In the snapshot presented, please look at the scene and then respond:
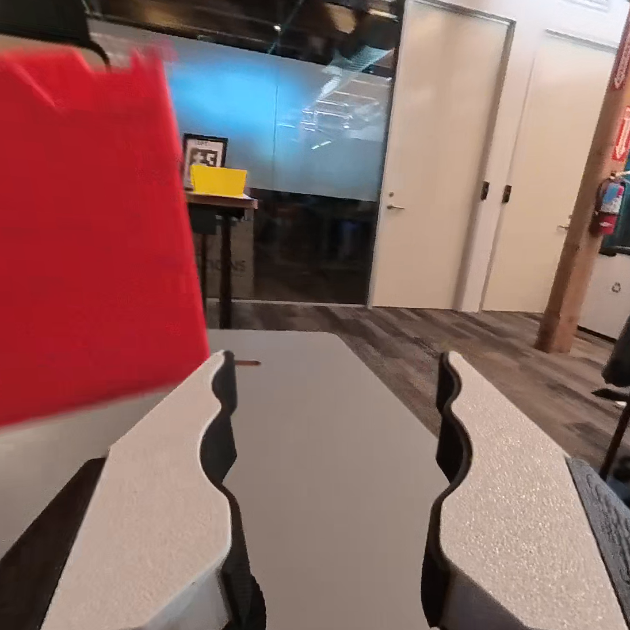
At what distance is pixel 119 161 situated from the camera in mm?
141

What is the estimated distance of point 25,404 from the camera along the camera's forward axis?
0.532 feet

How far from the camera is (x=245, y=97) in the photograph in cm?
387.8

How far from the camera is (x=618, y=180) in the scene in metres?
3.07

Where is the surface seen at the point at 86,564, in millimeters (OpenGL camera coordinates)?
(-35, -39, -67)

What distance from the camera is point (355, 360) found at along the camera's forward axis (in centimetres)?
69.2

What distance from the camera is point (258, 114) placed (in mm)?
3918

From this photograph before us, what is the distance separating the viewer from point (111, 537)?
0.07 m

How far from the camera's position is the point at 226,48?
12.414 feet

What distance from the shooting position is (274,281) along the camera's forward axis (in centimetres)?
425.4
